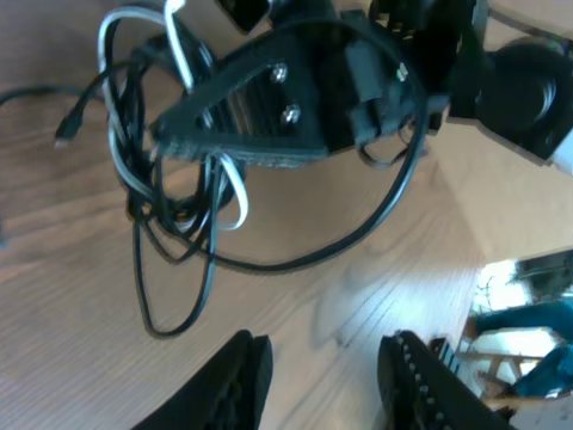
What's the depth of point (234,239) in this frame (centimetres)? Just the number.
40.7

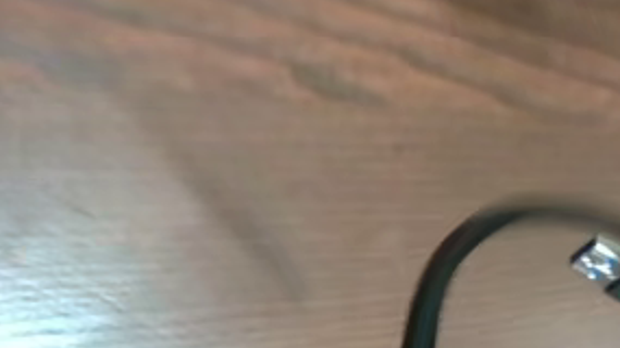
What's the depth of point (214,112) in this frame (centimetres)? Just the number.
24.9

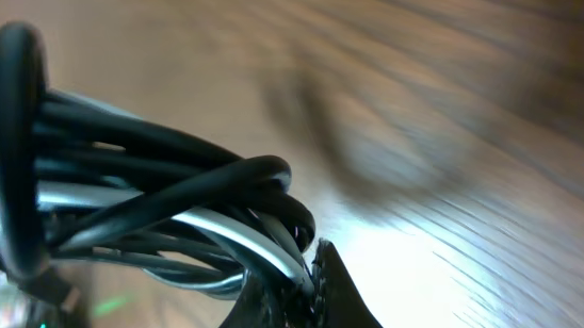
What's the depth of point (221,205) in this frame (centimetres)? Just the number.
8.4

